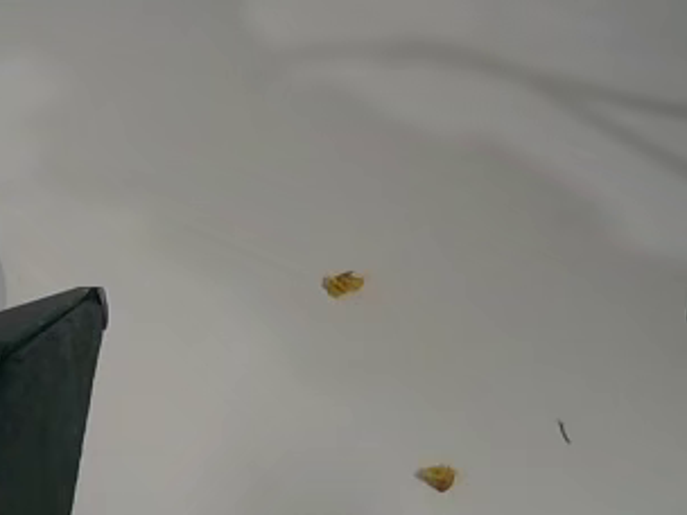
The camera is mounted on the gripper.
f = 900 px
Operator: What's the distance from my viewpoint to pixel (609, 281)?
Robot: About 0.260 metres from the camera.
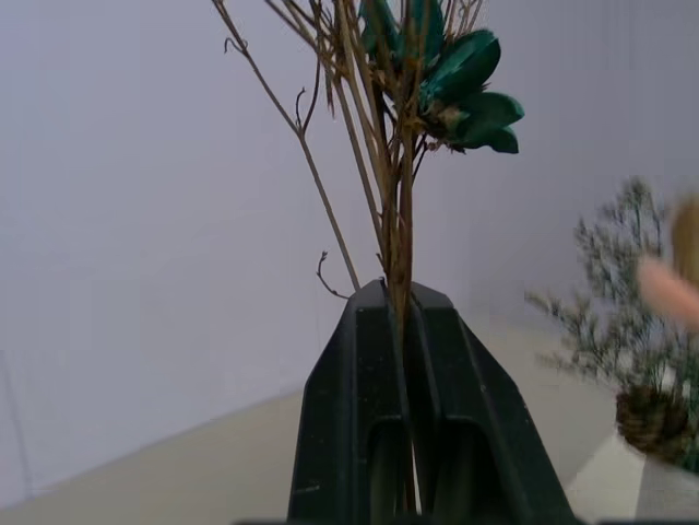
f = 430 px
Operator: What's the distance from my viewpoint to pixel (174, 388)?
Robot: About 0.559 metres from the camera.
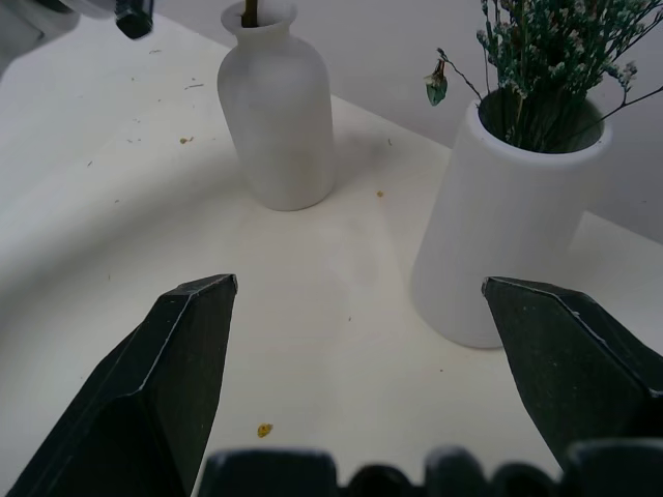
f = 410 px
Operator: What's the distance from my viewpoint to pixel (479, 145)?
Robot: About 0.172 metres from the camera.
